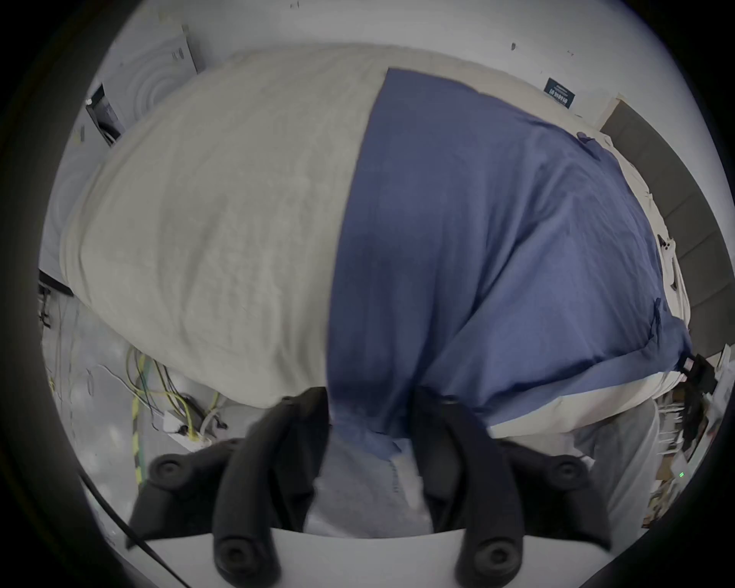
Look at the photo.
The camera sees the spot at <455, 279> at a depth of 15.1 centimetres.
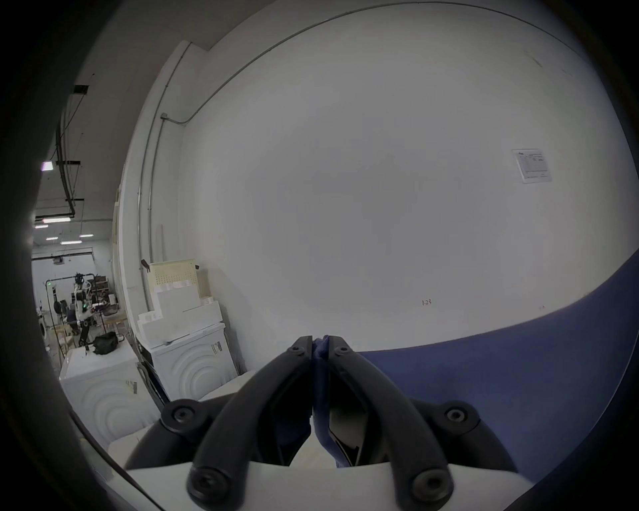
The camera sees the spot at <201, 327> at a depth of 101.9 centimetres.
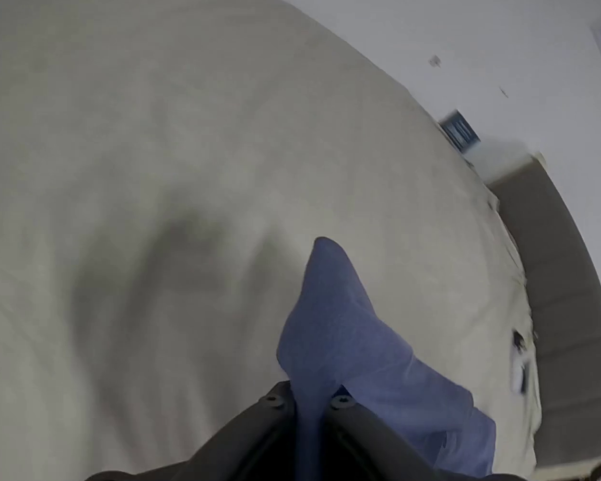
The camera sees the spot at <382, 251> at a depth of 32.4 centimetres.
